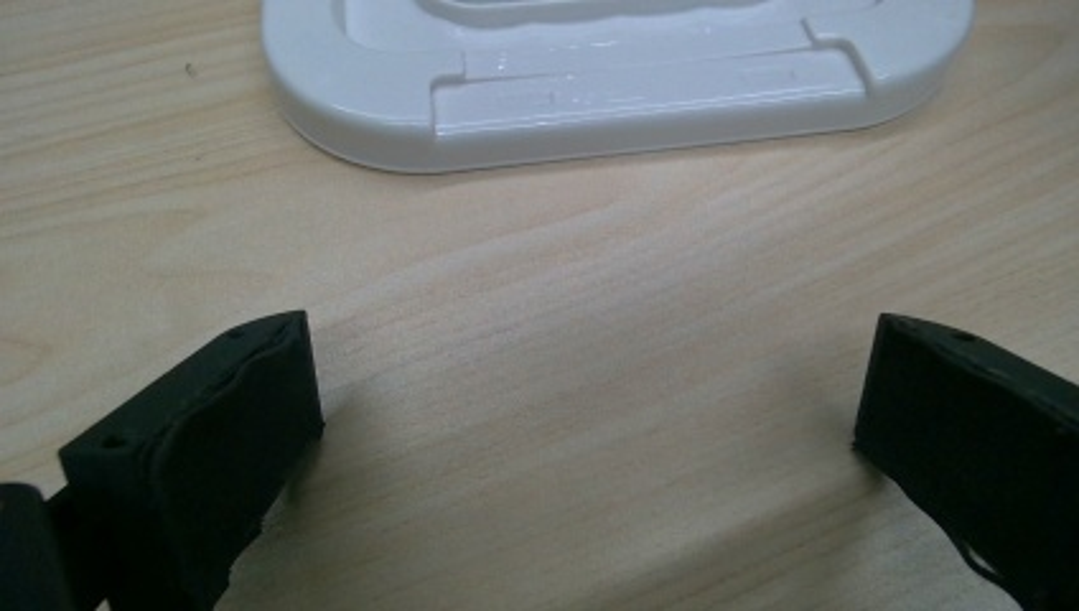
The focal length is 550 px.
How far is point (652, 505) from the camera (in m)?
0.091
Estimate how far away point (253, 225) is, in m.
0.116
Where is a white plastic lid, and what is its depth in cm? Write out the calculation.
Pixel: (433, 85)
Opposite edges: (278, 86), (935, 86)
Apparent size = 935 − 278 = 657 px
True size ≈ 14.5 cm
Depth = focal length × true size ÷ apparent size = 550 × 14.5 ÷ 657 = 12.1 cm
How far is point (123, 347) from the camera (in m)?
0.104
